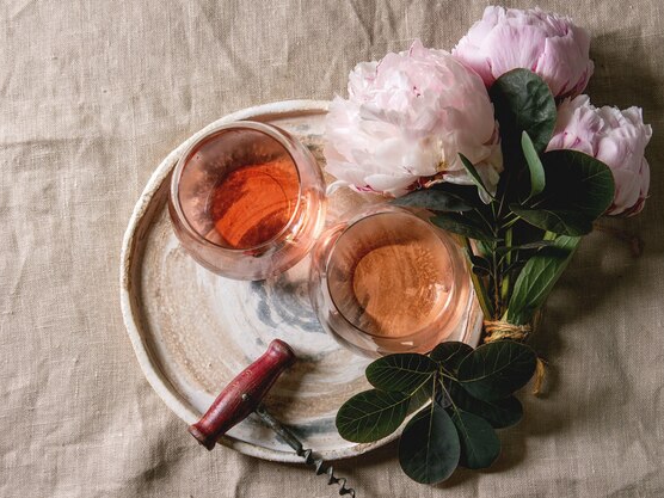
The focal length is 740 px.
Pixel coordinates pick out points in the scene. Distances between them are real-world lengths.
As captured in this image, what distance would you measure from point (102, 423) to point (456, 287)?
35 cm

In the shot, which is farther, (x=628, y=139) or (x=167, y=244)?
(x=167, y=244)

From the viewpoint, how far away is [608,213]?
1.80 ft

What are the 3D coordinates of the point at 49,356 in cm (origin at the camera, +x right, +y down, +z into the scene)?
(-26, 10, 67)

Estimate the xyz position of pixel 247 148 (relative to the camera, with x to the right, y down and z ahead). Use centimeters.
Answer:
(-7, -8, 59)

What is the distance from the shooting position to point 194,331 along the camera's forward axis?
2.12 feet

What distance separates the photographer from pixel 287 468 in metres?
0.66

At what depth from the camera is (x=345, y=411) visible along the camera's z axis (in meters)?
0.58

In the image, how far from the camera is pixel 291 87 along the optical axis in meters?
0.67

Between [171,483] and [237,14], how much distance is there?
1.41 ft

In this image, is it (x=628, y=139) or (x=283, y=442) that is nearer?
(x=628, y=139)

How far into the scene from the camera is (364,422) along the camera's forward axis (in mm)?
578

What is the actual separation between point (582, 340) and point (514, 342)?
0.12m

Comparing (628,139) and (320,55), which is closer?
(628,139)

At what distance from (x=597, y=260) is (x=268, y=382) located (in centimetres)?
31

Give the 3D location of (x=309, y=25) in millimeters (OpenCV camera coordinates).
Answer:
(-20, -204, 673)

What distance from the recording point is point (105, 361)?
2.21 feet

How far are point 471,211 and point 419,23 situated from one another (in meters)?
0.23

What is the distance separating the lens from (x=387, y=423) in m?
0.58

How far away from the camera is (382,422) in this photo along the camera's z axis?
578 mm

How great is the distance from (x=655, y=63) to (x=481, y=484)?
408 mm
